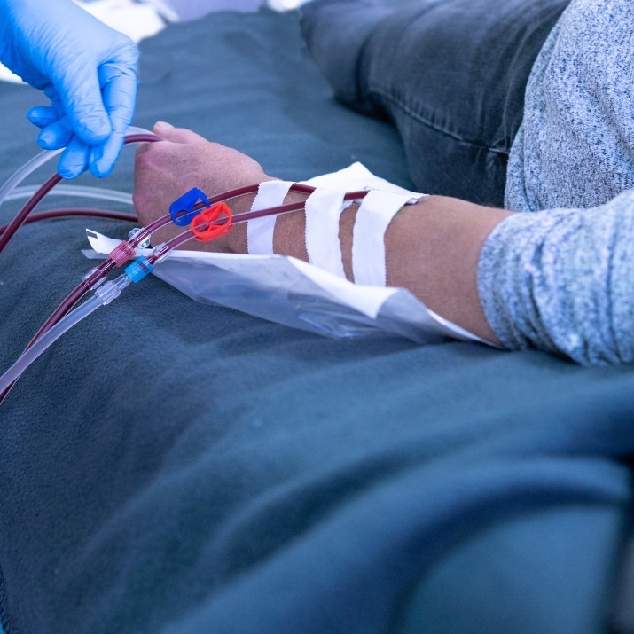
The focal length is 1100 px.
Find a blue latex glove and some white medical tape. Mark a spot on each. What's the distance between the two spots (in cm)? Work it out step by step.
Blue latex glove: pixel (52, 58), depth ≈ 84.9 cm
White medical tape: pixel (374, 235), depth ≈ 71.3 cm
Gap across the image ≈ 27.6 cm
Depth gap = 84.9 − 71.3 = 13.6 cm
Distance = √(gap across the image² + depth gap²) = √(27.6² + 13.6²) = 30.8 cm
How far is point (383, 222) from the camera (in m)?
0.71
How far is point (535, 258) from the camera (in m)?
0.62
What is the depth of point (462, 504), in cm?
47.8
